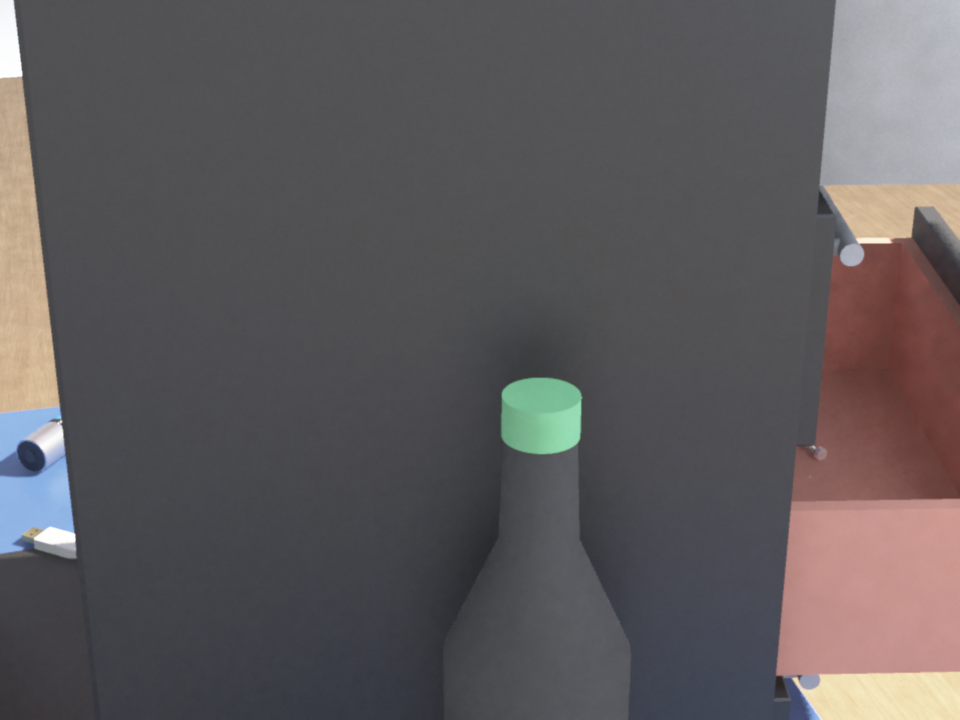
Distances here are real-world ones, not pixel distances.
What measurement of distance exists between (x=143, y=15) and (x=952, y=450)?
517 mm

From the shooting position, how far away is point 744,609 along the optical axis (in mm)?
758

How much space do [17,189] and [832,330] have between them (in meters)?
3.587

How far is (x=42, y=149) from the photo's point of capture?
2.162 feet

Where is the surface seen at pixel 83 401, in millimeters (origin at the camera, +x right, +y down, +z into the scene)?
(-159, 17, 705)

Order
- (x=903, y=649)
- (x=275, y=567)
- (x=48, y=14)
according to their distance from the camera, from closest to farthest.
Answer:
(x=48, y=14)
(x=275, y=567)
(x=903, y=649)

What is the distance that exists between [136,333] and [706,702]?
0.982 feet

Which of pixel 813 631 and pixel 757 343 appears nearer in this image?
pixel 757 343

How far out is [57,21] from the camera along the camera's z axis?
2.094 feet

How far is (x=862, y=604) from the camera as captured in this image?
2.555ft

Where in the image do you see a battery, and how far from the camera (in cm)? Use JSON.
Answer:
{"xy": [42, 446], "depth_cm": 121.3}

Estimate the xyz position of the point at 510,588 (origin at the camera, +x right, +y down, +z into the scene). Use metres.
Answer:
(0.012, 0.088, 0.678)

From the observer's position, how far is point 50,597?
108.1 centimetres

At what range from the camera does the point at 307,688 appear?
2.520 feet

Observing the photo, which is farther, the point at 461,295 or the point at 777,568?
the point at 777,568

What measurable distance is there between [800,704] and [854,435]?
155mm

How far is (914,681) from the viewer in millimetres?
2503

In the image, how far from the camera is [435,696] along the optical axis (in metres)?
0.772
